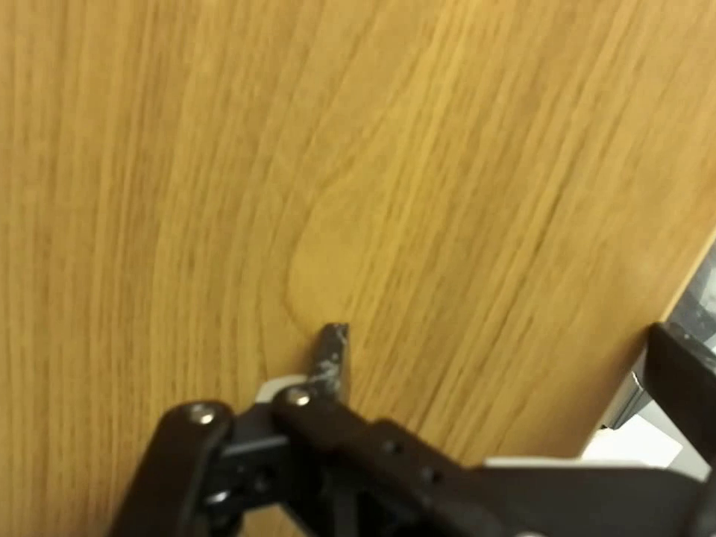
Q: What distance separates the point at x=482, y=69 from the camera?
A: 5 inches.
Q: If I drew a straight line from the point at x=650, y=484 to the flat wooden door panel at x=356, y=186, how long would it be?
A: 4 inches.
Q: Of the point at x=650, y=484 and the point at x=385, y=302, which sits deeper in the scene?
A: The point at x=385, y=302.
